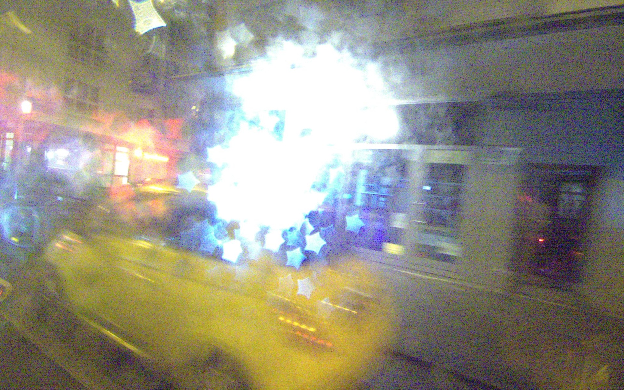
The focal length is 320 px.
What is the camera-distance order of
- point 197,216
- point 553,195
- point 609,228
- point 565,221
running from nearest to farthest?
1. point 197,216
2. point 609,228
3. point 565,221
4. point 553,195

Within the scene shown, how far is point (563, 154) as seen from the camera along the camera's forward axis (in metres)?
5.30

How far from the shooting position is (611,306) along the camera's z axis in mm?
4924

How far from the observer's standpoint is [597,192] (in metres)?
5.42

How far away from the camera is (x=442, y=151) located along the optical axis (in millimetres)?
6261

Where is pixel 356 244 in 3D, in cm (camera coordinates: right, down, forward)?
(37, 34, 274)

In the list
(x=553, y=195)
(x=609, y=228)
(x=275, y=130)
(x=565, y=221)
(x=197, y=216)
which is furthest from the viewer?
(x=553, y=195)

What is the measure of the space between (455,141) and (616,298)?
341 cm

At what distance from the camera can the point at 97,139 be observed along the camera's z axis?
20.8 metres

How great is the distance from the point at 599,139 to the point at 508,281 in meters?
2.58

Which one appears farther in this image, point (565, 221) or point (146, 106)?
point (565, 221)

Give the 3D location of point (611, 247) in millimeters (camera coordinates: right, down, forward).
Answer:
(4600, 656, 4956)

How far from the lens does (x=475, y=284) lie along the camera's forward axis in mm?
5868

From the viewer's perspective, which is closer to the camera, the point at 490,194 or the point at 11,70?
the point at 490,194

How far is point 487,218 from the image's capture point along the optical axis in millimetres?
5875

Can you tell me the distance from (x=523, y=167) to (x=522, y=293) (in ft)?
6.90

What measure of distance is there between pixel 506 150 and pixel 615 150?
146 cm

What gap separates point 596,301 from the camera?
5.02 meters

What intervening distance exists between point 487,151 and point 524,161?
59 centimetres

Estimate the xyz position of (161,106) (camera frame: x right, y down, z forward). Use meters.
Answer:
(-2.70, -1.67, 5.70)

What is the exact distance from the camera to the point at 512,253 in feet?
18.4

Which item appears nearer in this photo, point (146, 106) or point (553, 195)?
point (146, 106)

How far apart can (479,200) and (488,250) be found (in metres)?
0.89
